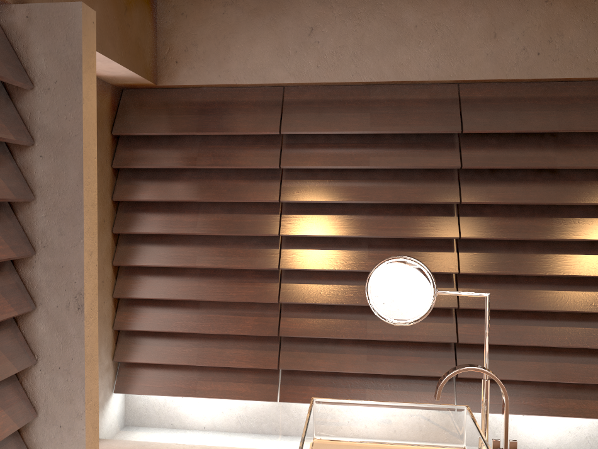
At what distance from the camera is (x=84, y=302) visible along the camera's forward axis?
1911mm

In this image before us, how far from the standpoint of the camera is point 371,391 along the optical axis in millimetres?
3137

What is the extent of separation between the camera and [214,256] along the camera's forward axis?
10.5ft

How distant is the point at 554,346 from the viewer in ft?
9.78

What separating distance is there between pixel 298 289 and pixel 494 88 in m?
1.55

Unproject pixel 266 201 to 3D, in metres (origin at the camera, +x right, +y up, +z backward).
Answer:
(-0.18, 0.13, -3.13)

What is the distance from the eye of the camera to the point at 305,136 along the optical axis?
318 cm

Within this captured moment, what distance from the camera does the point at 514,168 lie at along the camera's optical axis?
2.98 meters

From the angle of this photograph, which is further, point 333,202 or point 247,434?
point 247,434

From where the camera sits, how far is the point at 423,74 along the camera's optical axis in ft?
10.1

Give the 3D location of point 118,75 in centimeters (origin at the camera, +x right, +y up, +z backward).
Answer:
(-97, 80, -298)

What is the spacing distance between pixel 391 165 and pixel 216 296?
4.02ft

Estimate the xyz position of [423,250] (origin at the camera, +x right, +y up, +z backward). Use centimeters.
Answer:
(69, -14, -309)

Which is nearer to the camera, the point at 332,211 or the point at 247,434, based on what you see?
the point at 332,211

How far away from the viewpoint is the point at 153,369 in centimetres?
331

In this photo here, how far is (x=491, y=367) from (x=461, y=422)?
5.69ft

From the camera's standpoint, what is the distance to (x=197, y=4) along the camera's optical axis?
3.19 m

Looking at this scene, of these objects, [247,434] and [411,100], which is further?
[247,434]

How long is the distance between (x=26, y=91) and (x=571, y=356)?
2907mm

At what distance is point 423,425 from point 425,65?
2158 millimetres

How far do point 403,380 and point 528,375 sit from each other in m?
0.66
